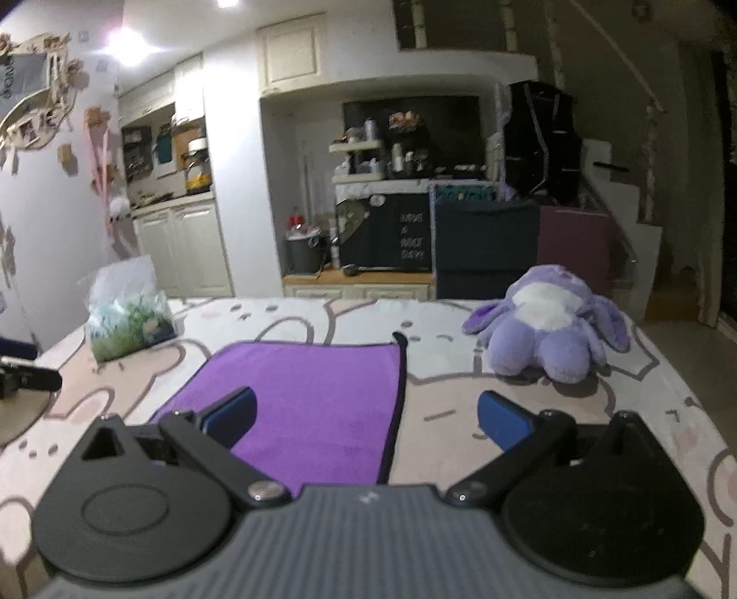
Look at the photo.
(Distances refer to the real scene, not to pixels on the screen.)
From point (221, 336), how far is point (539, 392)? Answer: 50.0 centimetres or so.
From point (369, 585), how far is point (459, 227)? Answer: 117.9 centimetres or so.
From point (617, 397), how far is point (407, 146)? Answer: 201.8 centimetres or so.
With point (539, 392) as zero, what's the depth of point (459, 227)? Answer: About 75.9 centimetres.
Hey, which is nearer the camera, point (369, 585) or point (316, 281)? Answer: Going with point (369, 585).
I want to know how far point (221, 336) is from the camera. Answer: About 55.6 centimetres from the camera.
